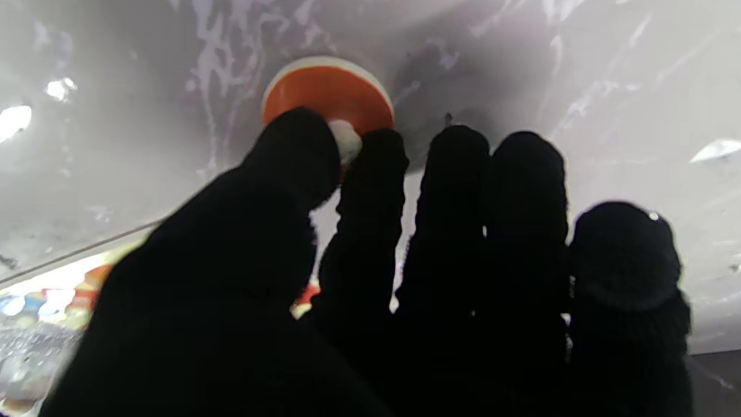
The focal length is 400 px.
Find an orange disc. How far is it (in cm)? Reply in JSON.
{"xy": [323, 84], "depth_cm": 10.5}
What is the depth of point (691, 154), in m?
0.140
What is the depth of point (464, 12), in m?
0.094
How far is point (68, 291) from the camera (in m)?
0.236
